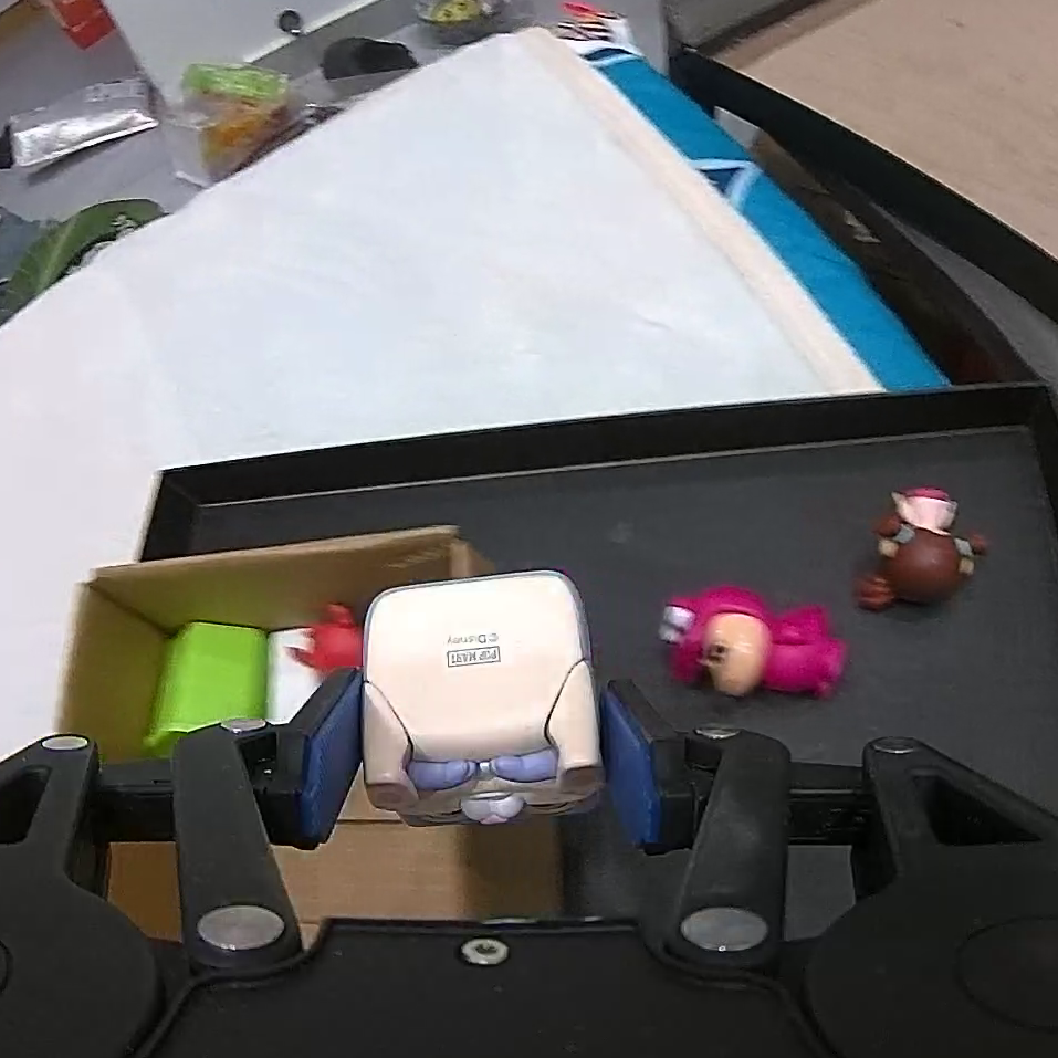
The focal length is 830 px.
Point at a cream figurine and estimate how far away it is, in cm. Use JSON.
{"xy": [479, 688], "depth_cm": 13.0}
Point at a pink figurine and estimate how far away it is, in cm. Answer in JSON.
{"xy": [755, 649], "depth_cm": 28.1}
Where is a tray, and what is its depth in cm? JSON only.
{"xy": [628, 516], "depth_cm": 35.2}
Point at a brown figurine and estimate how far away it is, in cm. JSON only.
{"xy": [921, 550], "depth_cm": 28.2}
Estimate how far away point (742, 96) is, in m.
0.456
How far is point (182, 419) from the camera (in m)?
0.446
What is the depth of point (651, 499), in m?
0.352
